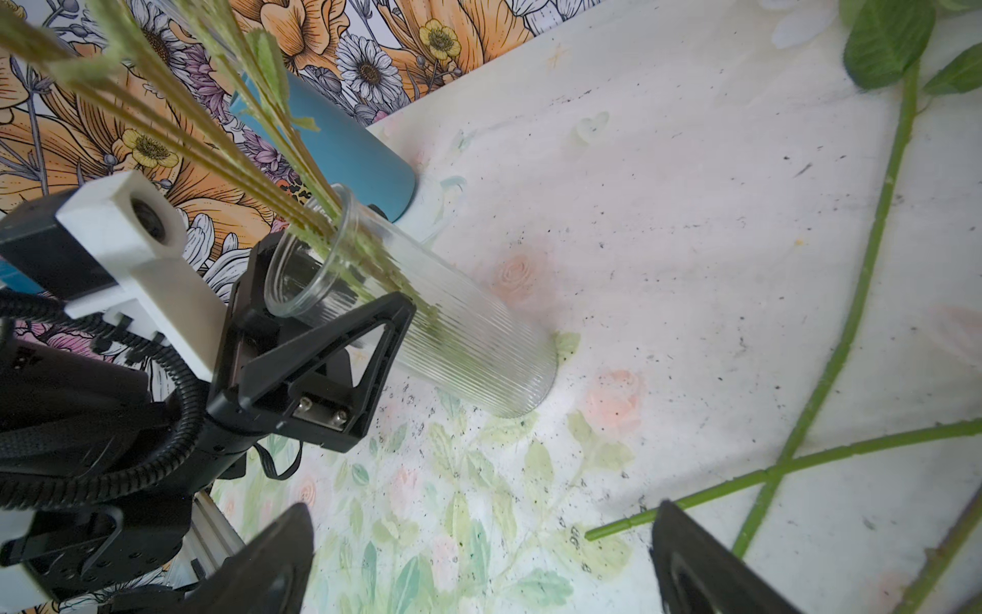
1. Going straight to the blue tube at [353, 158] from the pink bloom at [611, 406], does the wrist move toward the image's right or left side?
left
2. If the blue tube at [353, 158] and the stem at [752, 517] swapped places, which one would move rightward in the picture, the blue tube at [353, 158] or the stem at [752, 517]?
the blue tube
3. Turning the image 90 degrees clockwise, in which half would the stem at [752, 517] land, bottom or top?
bottom
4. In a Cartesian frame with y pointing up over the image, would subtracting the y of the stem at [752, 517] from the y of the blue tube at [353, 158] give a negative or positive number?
positive
